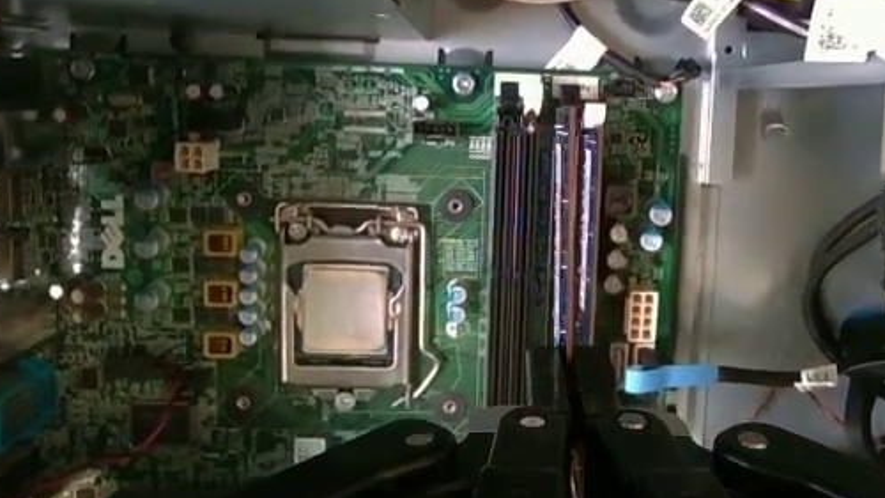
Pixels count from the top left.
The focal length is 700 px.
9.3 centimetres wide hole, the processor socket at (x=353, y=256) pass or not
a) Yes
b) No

a

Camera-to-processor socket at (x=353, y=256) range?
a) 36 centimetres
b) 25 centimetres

b

